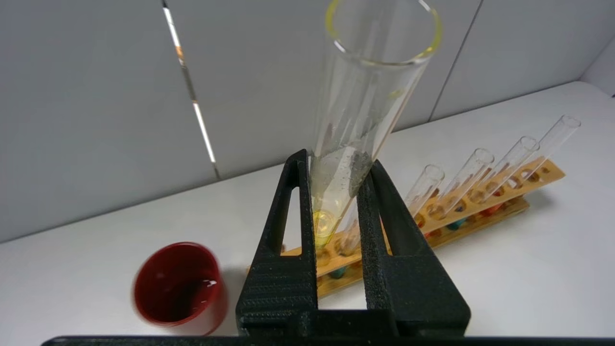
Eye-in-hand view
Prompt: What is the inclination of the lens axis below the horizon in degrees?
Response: 52

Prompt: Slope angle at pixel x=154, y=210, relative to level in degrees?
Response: 0

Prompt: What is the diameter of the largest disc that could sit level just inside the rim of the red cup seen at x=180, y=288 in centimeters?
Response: 7.5

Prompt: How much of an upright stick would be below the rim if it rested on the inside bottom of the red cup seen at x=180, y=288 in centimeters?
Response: 8.8

